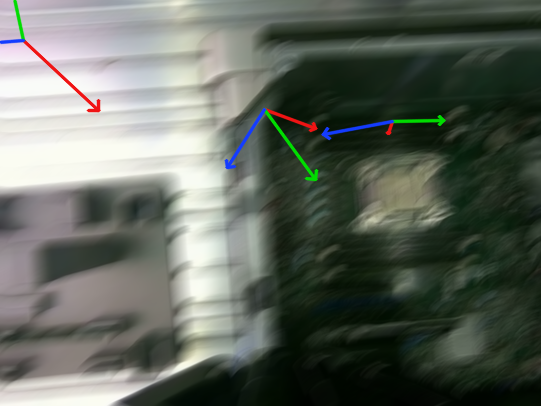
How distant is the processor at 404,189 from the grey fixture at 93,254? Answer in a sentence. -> Going straight from the grey fixture at 93,254 to the processor at 404,189 covers 31.8 cm.
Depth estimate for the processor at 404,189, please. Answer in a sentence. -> The z-distance from the camera to the processor at 404,189 is 35.3 cm.
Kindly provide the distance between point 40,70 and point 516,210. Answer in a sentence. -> The distance separating point 40,70 and point 516,210 is roughly 55.3 cm.
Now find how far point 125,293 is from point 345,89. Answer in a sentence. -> Taking depth into account, point 345,89 and point 125,293 are 30.7 cm apart.
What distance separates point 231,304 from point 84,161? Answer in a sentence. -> The estimated distance from point 84,161 to point 231,304 is 23.0 cm.
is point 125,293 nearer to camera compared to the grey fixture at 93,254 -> No
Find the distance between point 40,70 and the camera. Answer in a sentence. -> Point 40,70 lies at roughly 37.8 cm from the camera.
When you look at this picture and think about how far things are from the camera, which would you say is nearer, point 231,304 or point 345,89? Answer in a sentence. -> Checking point 231,304 against point 345,89, the one with less depth is point 345,89.
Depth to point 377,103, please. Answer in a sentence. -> From the viewpoint of this photo, point 377,103 is 35.7 cm away.
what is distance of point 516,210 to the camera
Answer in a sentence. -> Relative to the camera, point 516,210 sits at a depth of 36.1 cm.
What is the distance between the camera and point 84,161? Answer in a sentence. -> Point 84,161 sits 37.4 cm from the camera.
